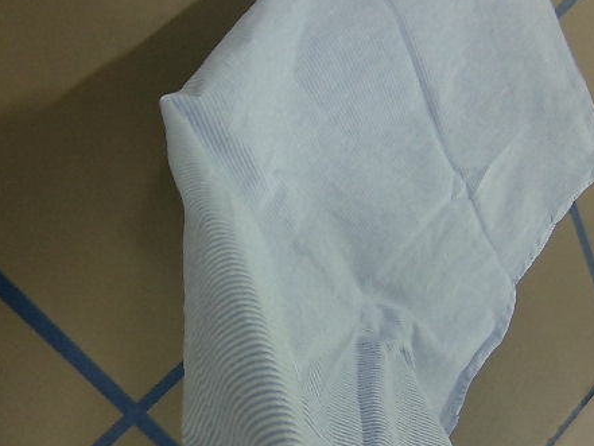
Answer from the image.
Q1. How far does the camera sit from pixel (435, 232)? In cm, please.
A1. 48.7 cm

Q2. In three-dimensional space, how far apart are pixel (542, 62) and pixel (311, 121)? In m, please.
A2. 0.227 m

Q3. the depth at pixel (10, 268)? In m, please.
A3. 0.332 m

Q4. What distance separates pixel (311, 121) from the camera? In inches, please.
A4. 16.0 in

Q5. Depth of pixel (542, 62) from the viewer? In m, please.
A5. 0.515 m

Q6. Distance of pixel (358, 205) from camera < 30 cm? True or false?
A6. false

